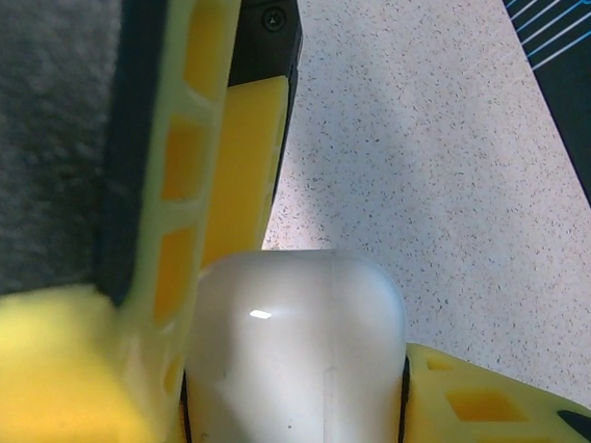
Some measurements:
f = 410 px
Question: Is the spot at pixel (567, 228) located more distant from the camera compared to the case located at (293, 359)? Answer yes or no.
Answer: yes

